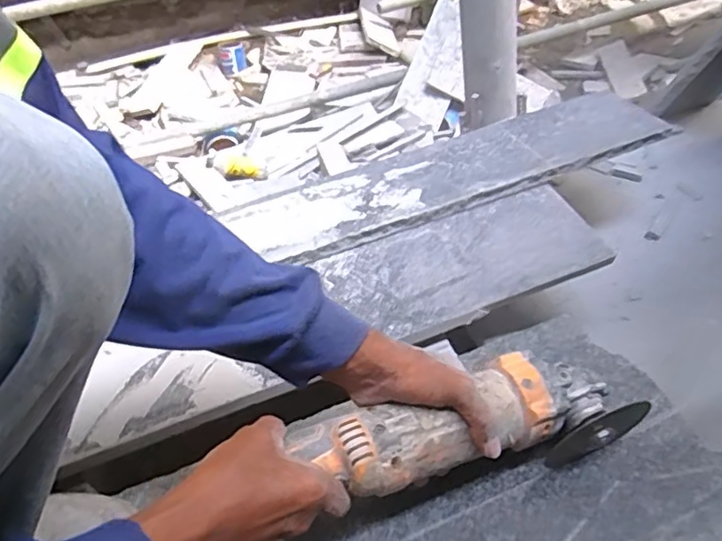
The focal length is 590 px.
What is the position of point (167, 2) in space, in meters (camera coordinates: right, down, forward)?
(-0.843, -1.167, 2.558)

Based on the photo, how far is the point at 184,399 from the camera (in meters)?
0.583

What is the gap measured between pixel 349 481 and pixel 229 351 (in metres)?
0.131

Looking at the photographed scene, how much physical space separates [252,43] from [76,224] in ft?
8.207

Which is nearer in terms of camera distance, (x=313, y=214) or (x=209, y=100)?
(x=313, y=214)

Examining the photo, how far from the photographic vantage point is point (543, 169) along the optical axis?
757 millimetres

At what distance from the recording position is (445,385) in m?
0.447

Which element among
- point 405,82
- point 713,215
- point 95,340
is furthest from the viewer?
point 405,82

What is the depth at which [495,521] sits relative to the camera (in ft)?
1.635

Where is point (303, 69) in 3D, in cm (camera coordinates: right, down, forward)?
(-23.5, -82.4, 241.4)

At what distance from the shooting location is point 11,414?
0.754ft

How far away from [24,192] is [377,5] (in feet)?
9.015

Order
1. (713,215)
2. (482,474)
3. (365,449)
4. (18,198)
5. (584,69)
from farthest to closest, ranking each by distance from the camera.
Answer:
(584,69) → (713,215) → (482,474) → (365,449) → (18,198)

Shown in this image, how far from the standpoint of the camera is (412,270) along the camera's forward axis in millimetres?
674

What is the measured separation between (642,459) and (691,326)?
1.074 feet

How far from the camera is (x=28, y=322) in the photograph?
0.709ft

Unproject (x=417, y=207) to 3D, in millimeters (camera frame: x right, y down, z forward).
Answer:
(69, -77, 724)

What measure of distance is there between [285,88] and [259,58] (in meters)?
0.186

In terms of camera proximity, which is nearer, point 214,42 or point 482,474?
point 482,474

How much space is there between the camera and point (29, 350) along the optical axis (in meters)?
0.218

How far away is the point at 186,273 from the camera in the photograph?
1.265 ft

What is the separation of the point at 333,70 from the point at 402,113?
514 millimetres
